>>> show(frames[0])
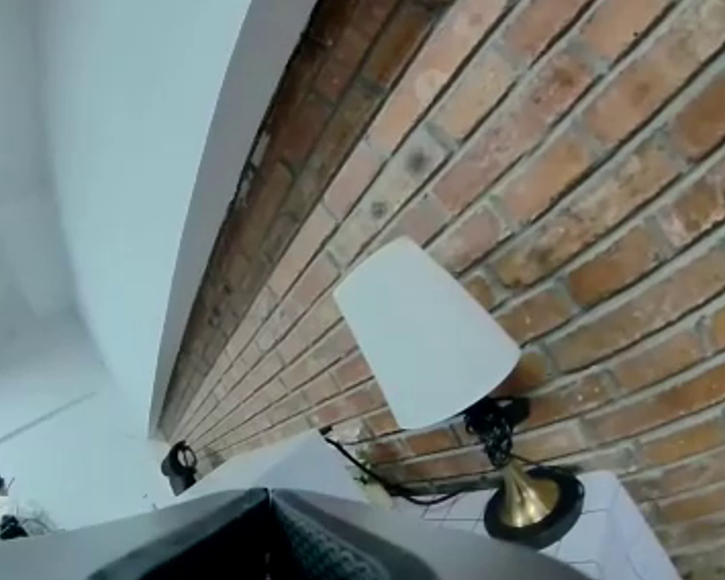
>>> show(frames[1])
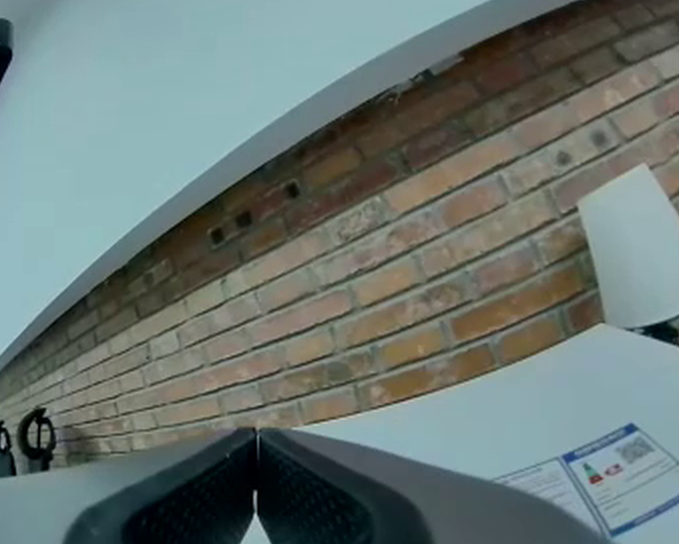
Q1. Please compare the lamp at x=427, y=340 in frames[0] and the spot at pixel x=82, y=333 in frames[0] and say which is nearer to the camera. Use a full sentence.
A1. Comparing the lamp at x=427, y=340 in frames[0] with the spot at pixel x=82, y=333 in frames[0], the nearer to the camera is the lamp at x=427, y=340 in frames[0].

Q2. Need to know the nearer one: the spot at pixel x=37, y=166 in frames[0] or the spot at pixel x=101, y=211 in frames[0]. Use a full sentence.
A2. In the comparison between the spot at pixel x=37, y=166 in frames[0] and the spot at pixel x=101, y=211 in frames[0], the closer to the camera is the spot at pixel x=101, y=211 in frames[0].

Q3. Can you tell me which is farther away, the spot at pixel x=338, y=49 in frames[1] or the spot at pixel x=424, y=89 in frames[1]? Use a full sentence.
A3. From the camera's viewpoint, the farther of the spot at pixel x=338, y=49 in frames[1] and the spot at pixel x=424, y=89 in frames[1] is the spot at pixel x=424, y=89 in frames[1].

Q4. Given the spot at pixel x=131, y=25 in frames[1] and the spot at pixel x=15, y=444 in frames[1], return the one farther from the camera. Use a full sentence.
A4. Out of the spot at pixel x=131, y=25 in frames[1] and the spot at pixel x=15, y=444 in frames[1], the one further from the camera is the spot at pixel x=15, y=444 in frames[1].

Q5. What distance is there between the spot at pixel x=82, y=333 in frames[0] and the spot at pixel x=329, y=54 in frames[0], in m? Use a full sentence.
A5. Between the spot at pixel x=82, y=333 in frames[0] and the spot at pixel x=329, y=54 in frames[0], the distance is 3.48 m.

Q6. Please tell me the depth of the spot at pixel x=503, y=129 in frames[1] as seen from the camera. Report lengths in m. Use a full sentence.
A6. The spot at pixel x=503, y=129 in frames[1] sits 0.49 m from the camera.

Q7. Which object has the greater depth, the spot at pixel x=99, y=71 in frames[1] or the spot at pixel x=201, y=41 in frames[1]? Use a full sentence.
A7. Ranking the spot at pixel x=99, y=71 in frames[1] and the spot at pixel x=201, y=41 in frames[1] by depth, the farther comes out as the spot at pixel x=99, y=71 in frames[1].

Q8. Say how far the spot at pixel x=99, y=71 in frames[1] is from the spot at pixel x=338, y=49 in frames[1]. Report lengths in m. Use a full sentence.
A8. The straight-line distance between the spot at pixel x=99, y=71 in frames[1] and the spot at pixel x=338, y=49 in frames[1] is 0.68 m.

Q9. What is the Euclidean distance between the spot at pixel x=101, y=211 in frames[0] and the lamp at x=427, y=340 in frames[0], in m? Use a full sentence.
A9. Measured in 3D, the distance from the spot at pixel x=101, y=211 in frames[0] to the lamp at x=427, y=340 in frames[0] is 1.11 m.

